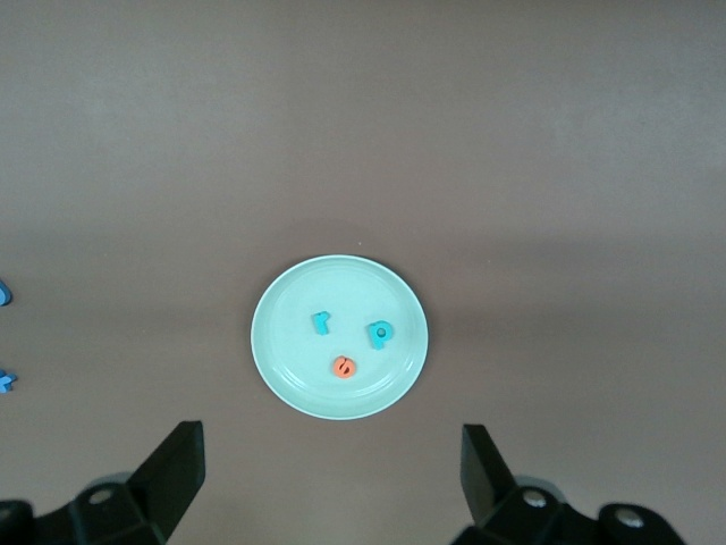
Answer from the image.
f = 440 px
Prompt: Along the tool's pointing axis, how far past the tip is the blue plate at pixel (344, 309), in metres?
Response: Approx. 0.340 m.

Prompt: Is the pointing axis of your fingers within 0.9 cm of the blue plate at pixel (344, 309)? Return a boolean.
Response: False

